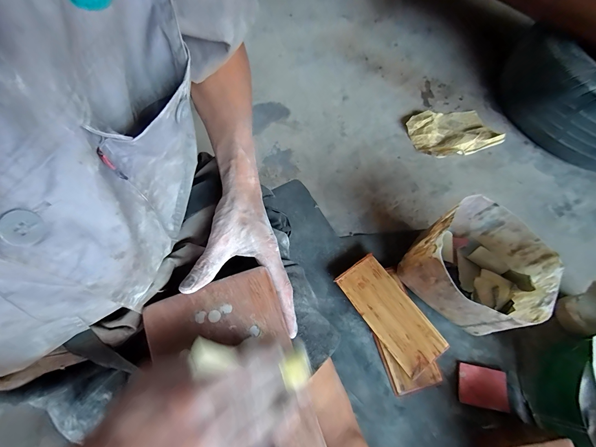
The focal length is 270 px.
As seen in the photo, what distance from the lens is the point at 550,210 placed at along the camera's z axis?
73.6 cm

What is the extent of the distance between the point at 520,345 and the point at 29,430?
998mm

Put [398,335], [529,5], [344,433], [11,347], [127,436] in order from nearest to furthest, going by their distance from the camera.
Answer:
[127,436]
[11,347]
[344,433]
[398,335]
[529,5]

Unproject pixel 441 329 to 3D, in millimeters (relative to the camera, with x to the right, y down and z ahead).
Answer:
(318, 236, 606)

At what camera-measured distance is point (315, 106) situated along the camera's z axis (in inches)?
34.79

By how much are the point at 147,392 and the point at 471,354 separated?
64.3cm

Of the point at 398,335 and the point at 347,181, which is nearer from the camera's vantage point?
the point at 398,335

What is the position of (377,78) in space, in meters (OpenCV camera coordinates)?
(0.282, -0.515, 0.970)

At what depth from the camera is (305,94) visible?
0.91 meters

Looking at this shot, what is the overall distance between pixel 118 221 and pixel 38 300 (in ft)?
0.25

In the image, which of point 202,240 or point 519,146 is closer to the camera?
point 202,240

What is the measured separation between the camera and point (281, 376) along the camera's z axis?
0.770 ft

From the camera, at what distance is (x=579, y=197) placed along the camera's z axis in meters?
0.76

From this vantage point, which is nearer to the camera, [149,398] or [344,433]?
[149,398]

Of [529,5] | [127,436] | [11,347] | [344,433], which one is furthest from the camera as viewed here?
[529,5]

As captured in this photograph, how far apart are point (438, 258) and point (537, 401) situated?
36.9 centimetres

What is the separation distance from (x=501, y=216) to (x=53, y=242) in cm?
68.3

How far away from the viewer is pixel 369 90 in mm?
939

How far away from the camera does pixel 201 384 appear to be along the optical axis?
0.665 ft

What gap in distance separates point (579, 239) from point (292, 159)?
2.581 feet

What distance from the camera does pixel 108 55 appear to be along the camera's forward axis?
0.486 ft

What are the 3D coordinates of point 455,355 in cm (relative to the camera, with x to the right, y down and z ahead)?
(33.7, 28.3, 58.6)

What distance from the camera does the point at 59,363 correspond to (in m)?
0.26
